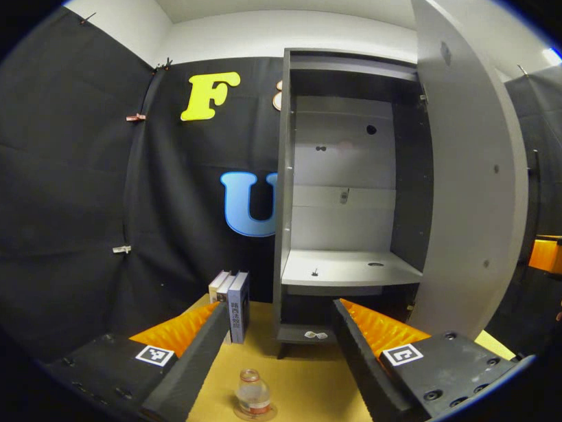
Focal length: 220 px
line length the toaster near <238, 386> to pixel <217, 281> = No toaster visible.
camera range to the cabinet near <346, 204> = 28.1 inches.
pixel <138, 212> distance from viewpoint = 35.9 inches.
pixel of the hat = Not in the image.
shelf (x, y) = <346, 269>
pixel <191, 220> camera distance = 37.0 inches.
